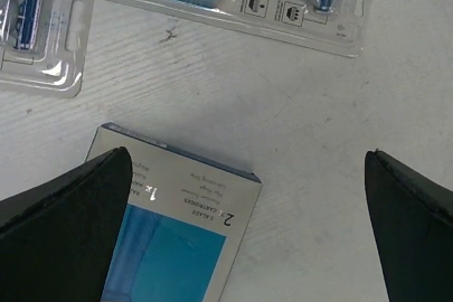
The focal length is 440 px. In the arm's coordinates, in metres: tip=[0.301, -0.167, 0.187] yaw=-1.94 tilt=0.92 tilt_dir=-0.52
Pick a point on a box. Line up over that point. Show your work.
Box: at (190, 207)
Where the gripper would land: (212, 135)
Error right in the picture ≈ -0.016 m
Error up in the picture ≈ -0.045 m
Picture right, in the arm's axes = (cos(yaw), sin(yaw)) = (cos(-1.94), sin(-1.94)) = (-0.361, -0.933)
Picture up, in the arm's axes = (-sin(yaw), cos(yaw)) = (0.933, -0.361)
Move = error right · picture right + error up · picture up = -0.016 · (-0.361, -0.933) + (-0.045) · (0.933, -0.361) = (-0.036, 0.031) m
Goal = tip + move = (0.301, -0.167) + (-0.036, 0.031) = (0.265, -0.136) m
Length of the move = √((-0.036)² + 0.031²) = 0.048 m
Lined up before moving (within 0.02 m)? 0.048 ≥ 0.02, so no
